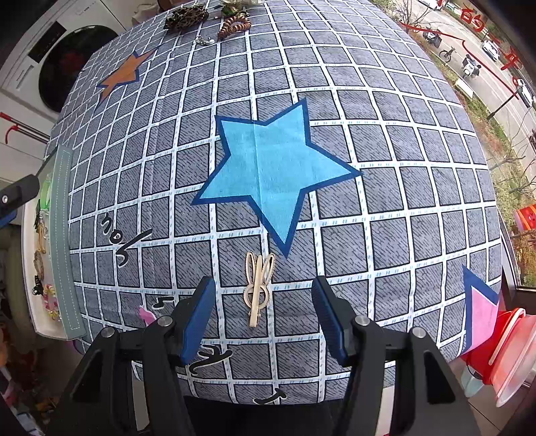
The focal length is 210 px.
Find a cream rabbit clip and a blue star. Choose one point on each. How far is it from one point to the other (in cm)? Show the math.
Cream rabbit clip: pixel (258, 290), depth ≈ 14.7 cm
Blue star: pixel (268, 168), depth ≈ 16.0 cm
Gap across the image ≈ 9.4 cm
Depth gap = 16.0 − 14.7 = 1.3 cm
Total distance = √(gap across the image² + depth gap²) = √(9.4² + 1.3²) = 9.5 cm
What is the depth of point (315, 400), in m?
0.132
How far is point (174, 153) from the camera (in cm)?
17.5
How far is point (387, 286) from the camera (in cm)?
13.5
